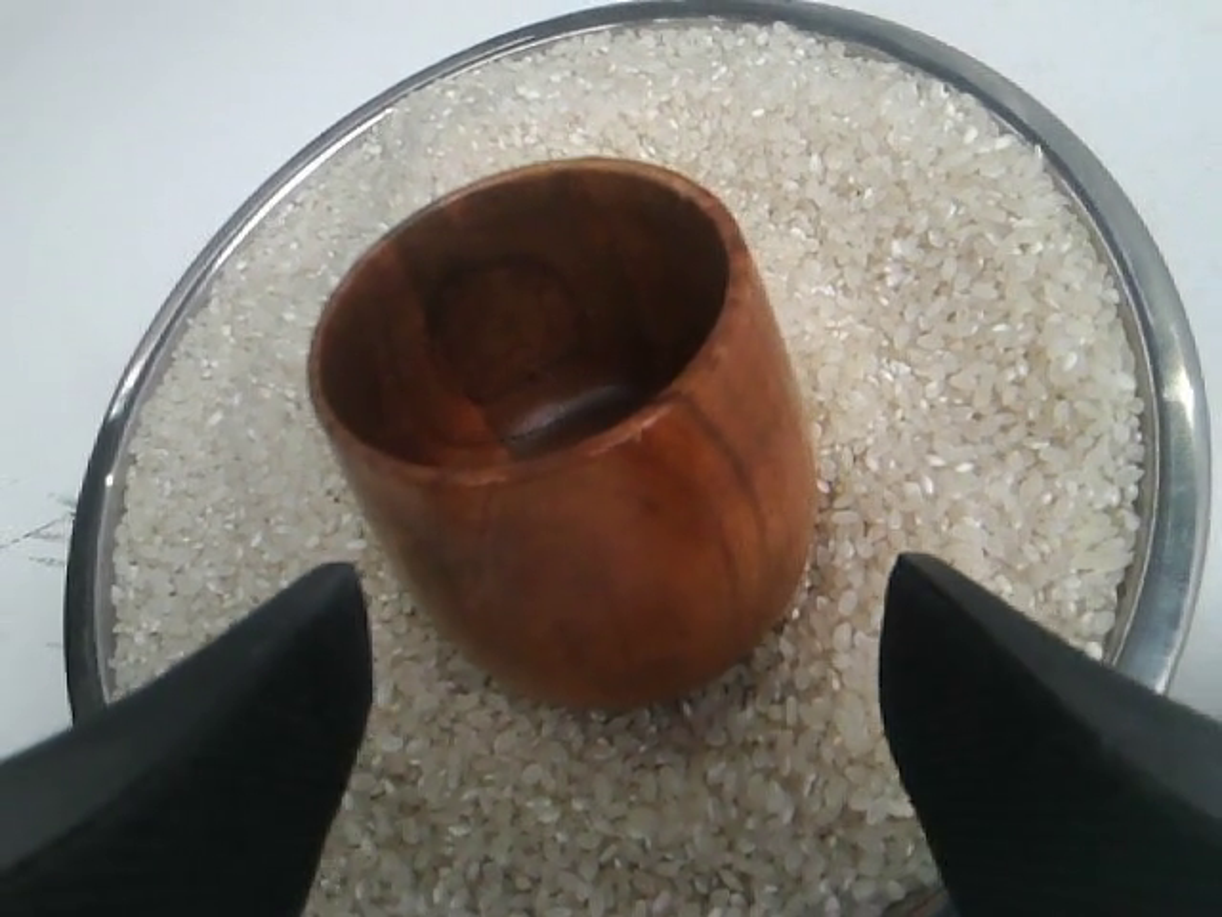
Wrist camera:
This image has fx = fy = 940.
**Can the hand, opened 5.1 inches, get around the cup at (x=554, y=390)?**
Yes

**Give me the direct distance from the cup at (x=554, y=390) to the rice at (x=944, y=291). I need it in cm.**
Between the cup at (x=554, y=390) and the rice at (x=944, y=291), the distance is 7.9 centimetres.

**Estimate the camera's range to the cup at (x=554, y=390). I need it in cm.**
The cup at (x=554, y=390) lies at roughly 18.6 centimetres from the camera.

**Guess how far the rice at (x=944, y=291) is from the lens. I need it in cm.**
Looking through the camera, the rice at (x=944, y=291) is about 18.5 centimetres away.

